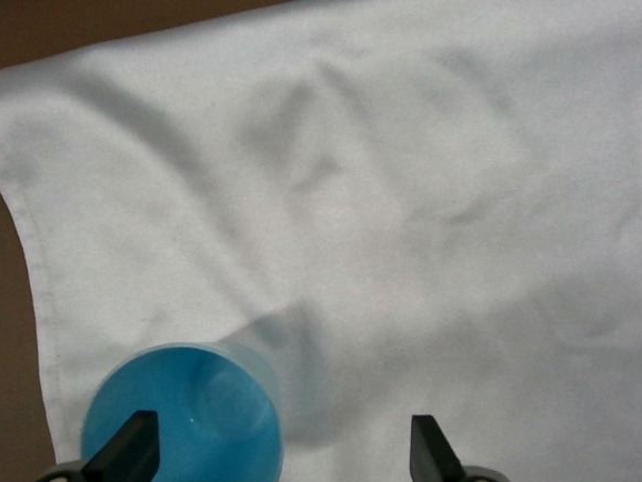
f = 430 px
fingers -> the blue cup located at <182, 437>: lateral, vertical, depth, in m? Round it. Answer in a sentence.
Travel 0.06 metres to the left, 0.03 metres down and 0.06 metres forward.
